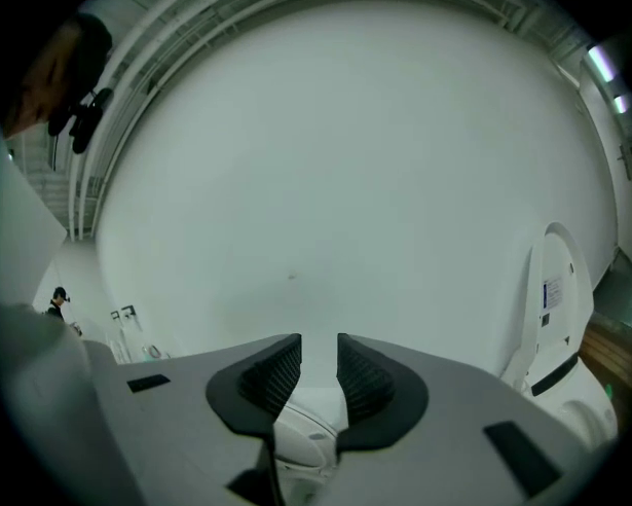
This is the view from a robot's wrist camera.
What depth does the camera see pixel (363,298) at? Answer in a sentence. -> From where the picture was taken, pixel (363,298) is about 42.9 cm away.
what's the real distance pixel (360,147) to pixel (363,298)
Answer in a sentence. -> A string stretched from pixel (360,147) to pixel (363,298) would measure 43.7 cm.
I need to know which is nearer the camera, pixel (277,178) or pixel (428,175). Answer in a sentence. -> Comparing pixel (277,178) with pixel (428,175), the nearer to the camera is pixel (428,175).
Could you estimate how far pixel (309,331) is from the camera? Answer in a sentence. -> From where the picture was taken, pixel (309,331) is about 47.8 cm away.
